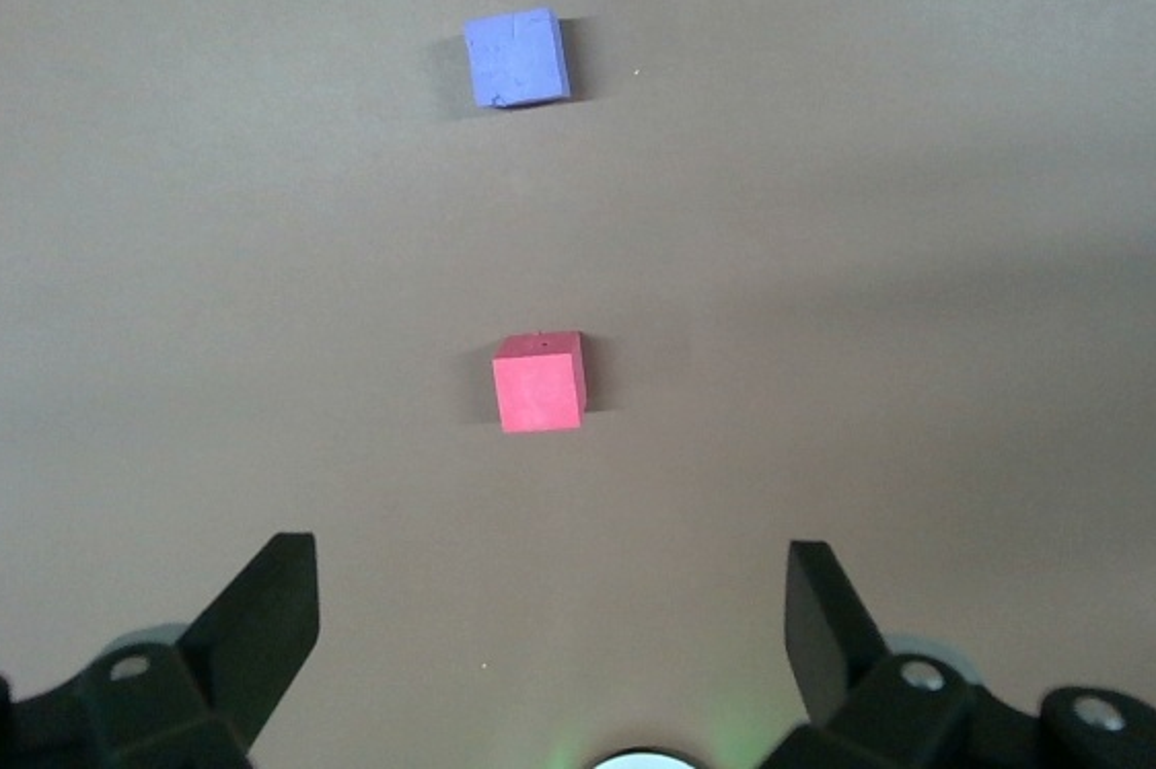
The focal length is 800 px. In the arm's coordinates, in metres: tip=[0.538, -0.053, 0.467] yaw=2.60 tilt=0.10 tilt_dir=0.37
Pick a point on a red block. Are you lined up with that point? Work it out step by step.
Red block: at (539, 367)
Going straight down, the gripper lands at: (627, 262)
Offset right in the image ≈ -0.065 m
Offset up in the image ≈ -0.069 m
Image right, in the arm's axes = (cos(yaw), sin(yaw)) = (cos(2.60), sin(2.60)) = (-0.857, 0.516)
Image up, in the arm's axes = (-sin(yaw), cos(yaw)) = (-0.516, -0.857)
Move = offset right × image right + offset up × image up = -0.065 × (-0.857, 0.516) + (-0.069) × (-0.516, -0.857) = (0.091, 0.026) m
Goal = tip + move = (0.538, -0.053) + (0.091, 0.026) = (0.629, -0.027) m
Length of the move = √(0.091² + 0.026²) = 0.095 m
Lined up (within 0.02 m)? 0.095 ≥ 0.02, so no
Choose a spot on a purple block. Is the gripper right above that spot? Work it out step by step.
Purple block: at (517, 50)
Going straight down, the gripper lands at: (627, 262)
Offset right in the image ≈ -0.070 m
Offset up in the image ≈ 0.157 m
Image right, in the arm's axes = (cos(yaw), sin(yaw)) = (cos(2.60), sin(2.60)) = (-0.857, 0.516)
Image up, in the arm's axes = (-sin(yaw), cos(yaw)) = (-0.516, -0.857)
Move = offset right × image right + offset up × image up = -0.070 × (-0.857, 0.516) + 0.157 × (-0.516, -0.857) = (-0.021, -0.171) m
Goal = tip + move = (0.538, -0.053) + (-0.021, -0.171) = (0.517, -0.224) m
Length of the move = √((-0.021)² + (-0.171)²) = 0.172 m
Lined up (within 0.02 m)? 0.172 ≥ 0.02, so no
